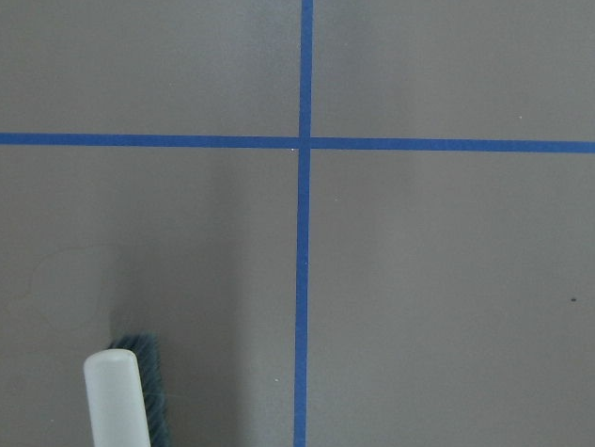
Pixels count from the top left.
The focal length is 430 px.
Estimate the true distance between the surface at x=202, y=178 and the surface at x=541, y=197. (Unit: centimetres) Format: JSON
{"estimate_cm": 29.1}
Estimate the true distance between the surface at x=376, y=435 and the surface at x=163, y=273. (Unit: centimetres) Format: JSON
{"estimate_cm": 22.3}
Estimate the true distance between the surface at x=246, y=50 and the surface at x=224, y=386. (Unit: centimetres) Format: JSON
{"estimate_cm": 28.6}
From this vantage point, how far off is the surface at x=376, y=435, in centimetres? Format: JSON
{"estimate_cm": 36.1}
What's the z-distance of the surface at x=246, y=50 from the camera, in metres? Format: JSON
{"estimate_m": 0.376}
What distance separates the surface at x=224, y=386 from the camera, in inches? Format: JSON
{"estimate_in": 14.2}
